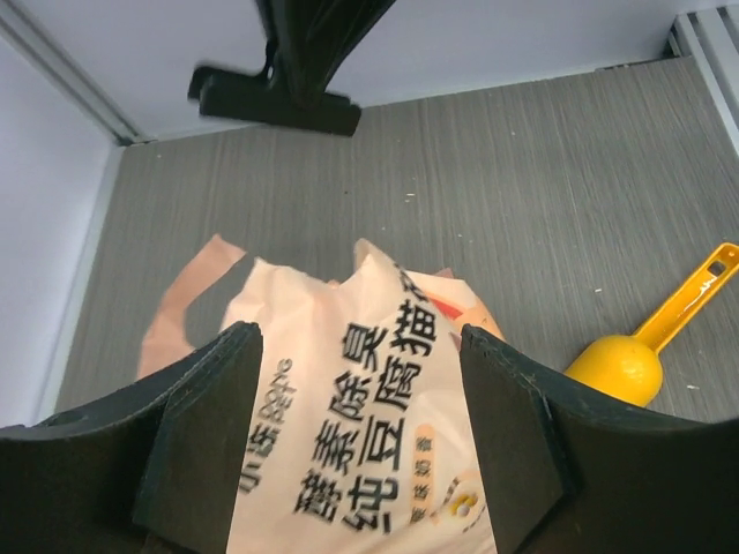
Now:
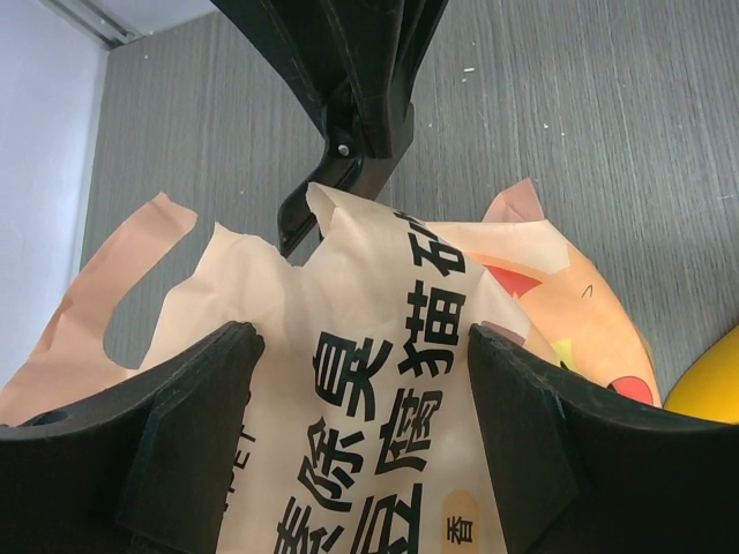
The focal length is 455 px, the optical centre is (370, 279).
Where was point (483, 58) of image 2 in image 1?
[420, 188]
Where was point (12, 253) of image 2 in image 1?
[21, 300]
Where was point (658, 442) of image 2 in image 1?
on the gripper
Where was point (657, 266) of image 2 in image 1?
[527, 326]
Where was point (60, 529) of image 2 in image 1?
on the gripper
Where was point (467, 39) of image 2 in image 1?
[409, 175]
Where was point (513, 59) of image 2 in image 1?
[439, 191]
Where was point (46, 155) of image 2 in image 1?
[61, 222]
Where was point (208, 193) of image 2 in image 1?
hidden
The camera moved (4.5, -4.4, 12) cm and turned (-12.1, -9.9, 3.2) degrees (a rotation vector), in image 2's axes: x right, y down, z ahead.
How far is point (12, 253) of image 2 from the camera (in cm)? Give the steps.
Match in image 1: (21, 300)
Lens distortion: small
With the camera's turn undone = (21, 300) rotated by (12.1, 9.9, -3.2) degrees = (129, 222)
Disparity in x = 129 − 12 = 117 px
Pixels from centre = 129 − 370 = -241 px
Depth = (focal length × move right − pixels from centre × move ahead) ÷ disparity = (455 × 4.5 − (-241) × 12) ÷ 117 = (2047.5 − (-2892)) ÷ 117 = 4939.5 ÷ 117 = 42.2 cm
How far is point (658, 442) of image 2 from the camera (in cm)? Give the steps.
Match in image 1: it moves with the camera, so can't triangulate
Depth by eye ≈ 5.4 cm
